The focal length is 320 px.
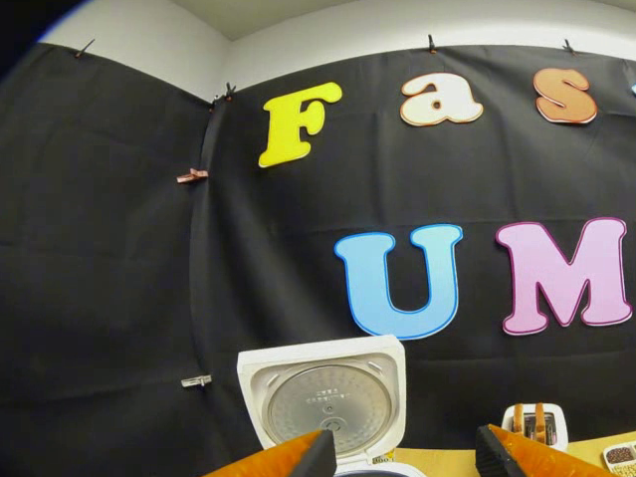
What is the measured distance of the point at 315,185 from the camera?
2.987 feet

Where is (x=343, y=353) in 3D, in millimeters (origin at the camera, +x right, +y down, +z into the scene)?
(29, 168, 388)

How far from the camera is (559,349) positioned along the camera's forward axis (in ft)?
1.80

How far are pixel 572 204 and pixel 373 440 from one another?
2.467 ft

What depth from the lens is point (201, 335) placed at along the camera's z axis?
940mm

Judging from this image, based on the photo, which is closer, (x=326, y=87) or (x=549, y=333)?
(x=549, y=333)

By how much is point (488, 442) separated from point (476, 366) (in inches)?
26.34

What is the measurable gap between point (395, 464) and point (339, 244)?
0.61 meters

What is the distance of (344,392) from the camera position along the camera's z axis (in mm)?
406

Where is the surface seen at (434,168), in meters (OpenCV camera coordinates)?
(0.294, -0.216, 0.781)

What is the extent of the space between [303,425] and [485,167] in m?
0.77

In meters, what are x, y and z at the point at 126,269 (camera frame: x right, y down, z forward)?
(-0.565, 0.072, 0.808)

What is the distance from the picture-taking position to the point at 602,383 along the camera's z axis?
464 millimetres

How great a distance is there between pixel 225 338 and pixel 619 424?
1.21 m

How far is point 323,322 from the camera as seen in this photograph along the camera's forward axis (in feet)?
2.70

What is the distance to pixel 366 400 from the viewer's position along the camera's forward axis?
16.15 inches

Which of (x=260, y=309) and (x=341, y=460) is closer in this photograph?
(x=341, y=460)

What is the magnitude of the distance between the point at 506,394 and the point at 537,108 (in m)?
0.90

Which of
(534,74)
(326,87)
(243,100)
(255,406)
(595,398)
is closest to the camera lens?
(255,406)

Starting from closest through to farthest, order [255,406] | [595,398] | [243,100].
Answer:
1. [255,406]
2. [595,398]
3. [243,100]

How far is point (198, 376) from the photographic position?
88.8 centimetres

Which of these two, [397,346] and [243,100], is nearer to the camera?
[397,346]

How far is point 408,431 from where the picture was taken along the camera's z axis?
26.26 inches
